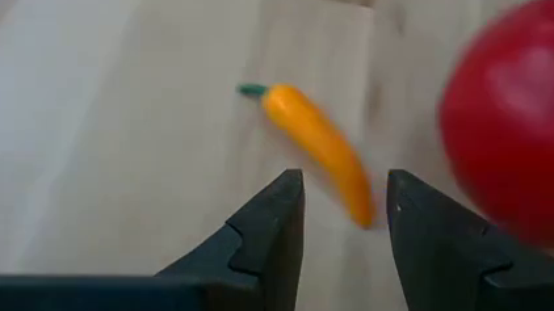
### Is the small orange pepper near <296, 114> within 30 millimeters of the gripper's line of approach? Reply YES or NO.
YES.

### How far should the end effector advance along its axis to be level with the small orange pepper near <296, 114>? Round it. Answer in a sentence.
Projected onto the approach axis, the distance from the fingertips to the small orange pepper near <296, 114> comes to 0.03 meters.

